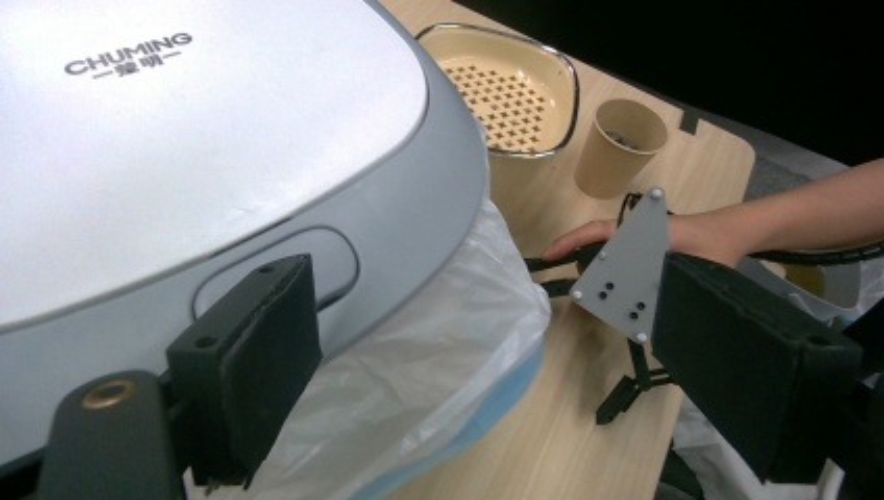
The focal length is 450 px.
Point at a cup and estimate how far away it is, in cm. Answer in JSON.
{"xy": [618, 161], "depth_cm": 43.4}
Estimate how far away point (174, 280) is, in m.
0.10
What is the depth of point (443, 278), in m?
0.14
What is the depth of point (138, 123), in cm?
12.2
